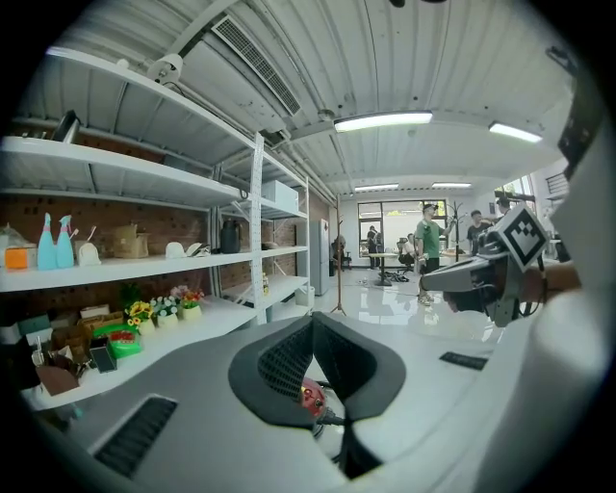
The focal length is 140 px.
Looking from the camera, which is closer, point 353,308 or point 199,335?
point 199,335

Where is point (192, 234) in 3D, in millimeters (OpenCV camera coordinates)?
(-1060, -102, 1116)

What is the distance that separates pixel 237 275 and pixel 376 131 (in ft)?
9.87

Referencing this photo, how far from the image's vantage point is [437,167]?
2735mm

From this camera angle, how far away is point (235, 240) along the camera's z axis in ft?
2.89

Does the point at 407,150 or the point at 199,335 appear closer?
the point at 199,335

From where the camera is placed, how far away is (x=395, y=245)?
5.07 meters

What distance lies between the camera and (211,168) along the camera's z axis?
45.64 inches

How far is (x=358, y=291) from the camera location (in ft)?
9.69

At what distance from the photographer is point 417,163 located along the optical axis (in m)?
2.75

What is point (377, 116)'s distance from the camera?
1198 mm

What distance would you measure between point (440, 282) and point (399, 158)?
367.5cm

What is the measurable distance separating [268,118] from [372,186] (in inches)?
123.70

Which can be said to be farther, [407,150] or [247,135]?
[407,150]

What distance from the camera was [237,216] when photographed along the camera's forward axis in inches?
61.06

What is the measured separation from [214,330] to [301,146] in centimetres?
292.8

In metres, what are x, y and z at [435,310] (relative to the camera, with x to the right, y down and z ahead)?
(1.994, 1.033, 1.785)

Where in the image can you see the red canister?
(310,396)
